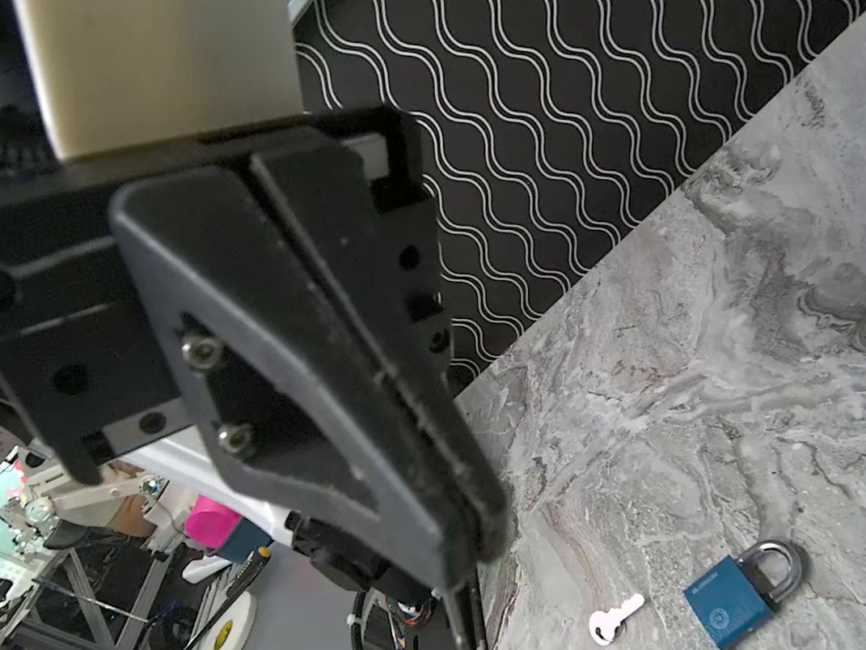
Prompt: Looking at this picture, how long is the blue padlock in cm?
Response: 6.3 cm

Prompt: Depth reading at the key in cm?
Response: 35.5 cm

